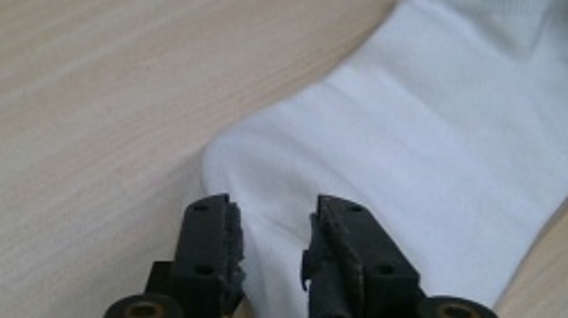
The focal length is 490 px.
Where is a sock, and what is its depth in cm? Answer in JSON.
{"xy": [453, 128], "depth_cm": 16.6}
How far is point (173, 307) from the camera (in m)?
0.071
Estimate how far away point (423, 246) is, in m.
0.136
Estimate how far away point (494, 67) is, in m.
0.178
